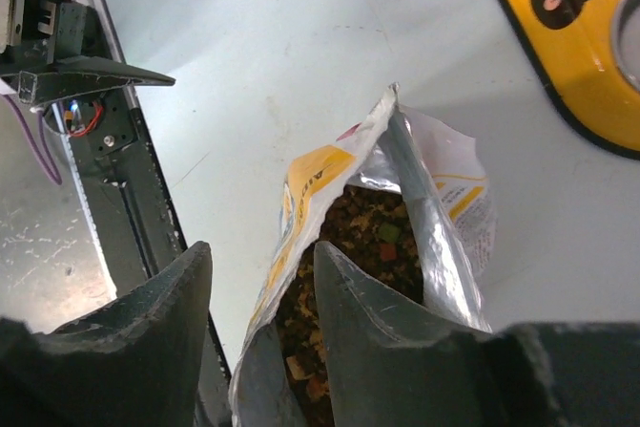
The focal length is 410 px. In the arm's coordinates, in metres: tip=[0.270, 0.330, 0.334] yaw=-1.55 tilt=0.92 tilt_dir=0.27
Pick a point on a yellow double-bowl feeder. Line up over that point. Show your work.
Yellow double-bowl feeder: pixel (584, 11)
Going straight down, the gripper lands at: (334, 221)
Error right in the picture ≈ 0.199 m
Error up in the picture ≈ 0.175 m
Picture right, in the arm's axes = (cos(yaw), sin(yaw)) = (cos(-1.55), sin(-1.55)) = (0.021, -1.000)
Picture up, in the arm's axes = (-sin(yaw), cos(yaw)) = (1.000, 0.021)
Move = error right × picture right + error up × picture up = 0.199 × (0.021, -1.000) + 0.175 × (1.000, 0.021) = (0.179, -0.195) m
New position = tip + move = (0.270, 0.330) + (0.179, -0.195) = (0.449, 0.135) m
Distance to move = √(0.179² + (-0.195)²) = 0.265 m
Lined up to begin with (within 0.02 m)? 0.265 ≥ 0.02, so no
